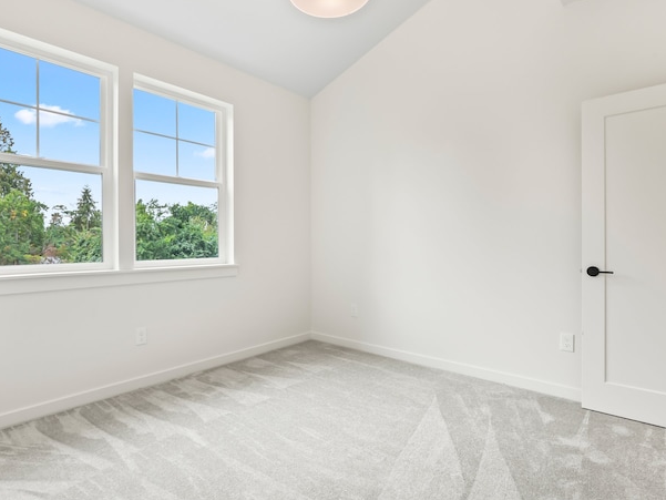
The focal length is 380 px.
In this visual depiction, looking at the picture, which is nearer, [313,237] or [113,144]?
[113,144]

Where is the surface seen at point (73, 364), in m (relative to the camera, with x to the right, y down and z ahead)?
(-1.69, 0.74, 2.47)

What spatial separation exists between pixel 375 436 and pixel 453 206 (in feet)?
6.23

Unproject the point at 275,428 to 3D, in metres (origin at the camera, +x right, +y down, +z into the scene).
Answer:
(-0.34, 1.04, 2.24)

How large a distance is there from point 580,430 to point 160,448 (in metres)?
2.33

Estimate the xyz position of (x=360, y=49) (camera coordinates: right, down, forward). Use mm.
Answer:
(260, -1891, 3602)

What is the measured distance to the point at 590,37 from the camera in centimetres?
258

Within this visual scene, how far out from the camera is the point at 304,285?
417 cm

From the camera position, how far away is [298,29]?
10.4 ft

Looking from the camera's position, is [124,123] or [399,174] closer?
[124,123]

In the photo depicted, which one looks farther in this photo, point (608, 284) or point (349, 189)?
point (349, 189)

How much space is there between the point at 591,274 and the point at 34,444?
133 inches

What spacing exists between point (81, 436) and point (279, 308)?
2040 mm

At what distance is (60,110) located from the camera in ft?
8.23

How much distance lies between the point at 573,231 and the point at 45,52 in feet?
12.1

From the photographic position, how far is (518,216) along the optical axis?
113 inches

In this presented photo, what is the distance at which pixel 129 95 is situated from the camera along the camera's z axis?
273 centimetres

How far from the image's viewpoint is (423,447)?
2.04m

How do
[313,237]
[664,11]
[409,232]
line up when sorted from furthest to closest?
[313,237]
[409,232]
[664,11]

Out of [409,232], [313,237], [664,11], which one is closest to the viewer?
[664,11]

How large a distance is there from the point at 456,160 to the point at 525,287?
114 centimetres

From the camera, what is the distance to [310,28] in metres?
3.19

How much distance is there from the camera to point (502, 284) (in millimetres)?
2968
